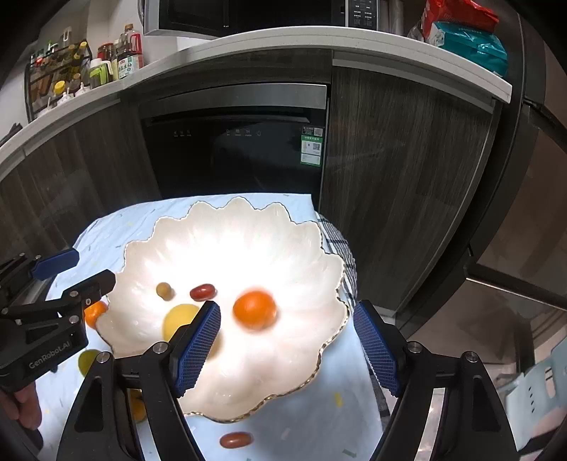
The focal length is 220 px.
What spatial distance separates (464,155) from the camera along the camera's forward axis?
11.28 inches

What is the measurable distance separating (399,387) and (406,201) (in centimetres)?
43.6

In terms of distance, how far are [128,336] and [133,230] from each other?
0.26m

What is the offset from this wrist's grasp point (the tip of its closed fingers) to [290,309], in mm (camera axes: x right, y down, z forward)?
(3, 39, 117)

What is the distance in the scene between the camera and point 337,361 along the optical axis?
20.5 centimetres

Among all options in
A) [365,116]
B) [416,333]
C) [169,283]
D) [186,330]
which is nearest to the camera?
[186,330]

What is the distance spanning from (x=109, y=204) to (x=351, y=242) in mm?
763

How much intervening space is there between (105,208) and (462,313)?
107.2 cm

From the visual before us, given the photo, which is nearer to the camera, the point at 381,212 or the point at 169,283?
the point at 169,283

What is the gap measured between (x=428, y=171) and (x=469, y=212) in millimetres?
139

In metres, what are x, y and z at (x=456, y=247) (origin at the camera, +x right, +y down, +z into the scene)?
(0.392, 0.006, 0.391)

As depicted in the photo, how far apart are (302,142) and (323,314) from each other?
0.35m

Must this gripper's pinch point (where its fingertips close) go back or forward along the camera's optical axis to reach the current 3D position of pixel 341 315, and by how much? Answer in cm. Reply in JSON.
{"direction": "forward", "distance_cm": 4.9}

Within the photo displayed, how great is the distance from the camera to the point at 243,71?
0.34 m

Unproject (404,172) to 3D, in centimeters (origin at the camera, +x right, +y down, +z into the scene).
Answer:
(23.3, -14.3, 36.9)

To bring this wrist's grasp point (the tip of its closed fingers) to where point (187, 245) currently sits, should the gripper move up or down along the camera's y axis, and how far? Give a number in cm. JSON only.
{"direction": "up", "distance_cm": 3.6}

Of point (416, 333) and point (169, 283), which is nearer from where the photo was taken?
point (169, 283)

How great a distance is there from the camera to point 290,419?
16.3cm

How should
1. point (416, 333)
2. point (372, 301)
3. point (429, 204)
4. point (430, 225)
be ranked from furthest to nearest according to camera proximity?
point (372, 301), point (416, 333), point (430, 225), point (429, 204)

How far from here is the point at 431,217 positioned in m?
0.40

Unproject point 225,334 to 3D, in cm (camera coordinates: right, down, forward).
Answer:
(-7.0, 10.2, 22.7)

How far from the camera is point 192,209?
0.30m

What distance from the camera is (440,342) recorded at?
49.8 cm

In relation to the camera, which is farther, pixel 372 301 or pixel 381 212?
pixel 372 301

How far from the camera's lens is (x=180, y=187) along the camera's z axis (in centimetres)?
64.6

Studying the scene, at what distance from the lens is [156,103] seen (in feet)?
1.44

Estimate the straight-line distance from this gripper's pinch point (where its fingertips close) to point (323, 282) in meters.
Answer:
0.11
